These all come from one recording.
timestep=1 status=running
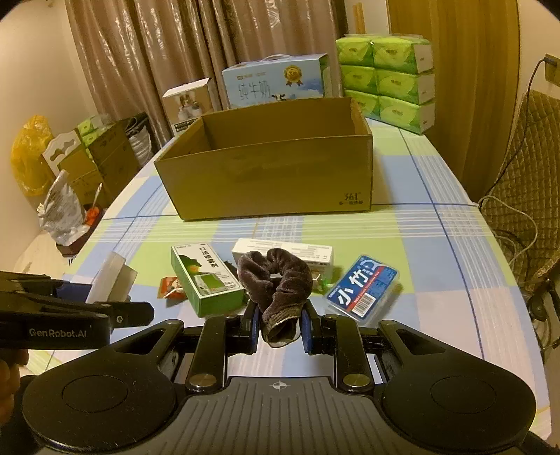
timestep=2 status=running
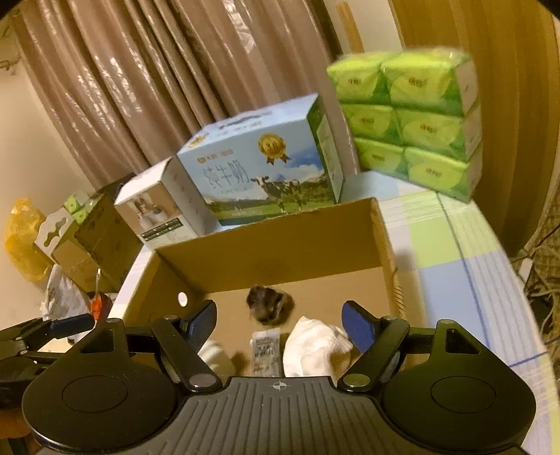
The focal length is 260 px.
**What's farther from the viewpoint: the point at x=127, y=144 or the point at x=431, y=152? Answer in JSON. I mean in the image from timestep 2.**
{"result": "point at x=127, y=144"}

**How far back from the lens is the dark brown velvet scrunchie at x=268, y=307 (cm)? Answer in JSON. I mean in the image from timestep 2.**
{"result_cm": 35.3}

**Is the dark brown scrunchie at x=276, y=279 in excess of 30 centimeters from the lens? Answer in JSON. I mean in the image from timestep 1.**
{"result": false}

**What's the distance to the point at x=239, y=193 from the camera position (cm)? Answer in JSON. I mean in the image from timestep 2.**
{"result_cm": 49.9}

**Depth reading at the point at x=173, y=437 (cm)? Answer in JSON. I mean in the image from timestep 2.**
{"result_cm": 3.7}

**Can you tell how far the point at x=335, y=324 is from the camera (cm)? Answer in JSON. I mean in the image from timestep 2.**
{"result_cm": 33.0}

